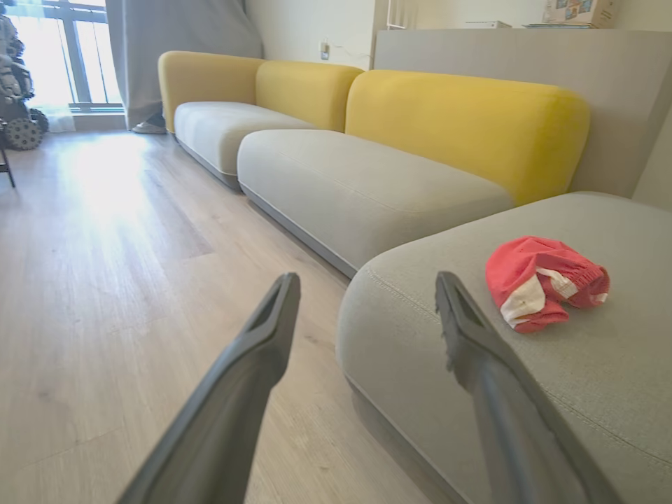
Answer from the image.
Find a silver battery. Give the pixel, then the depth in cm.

not in this picture

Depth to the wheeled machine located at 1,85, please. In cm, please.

216 centimeters

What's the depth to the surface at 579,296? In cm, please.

42 centimeters

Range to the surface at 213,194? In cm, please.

177 centimeters

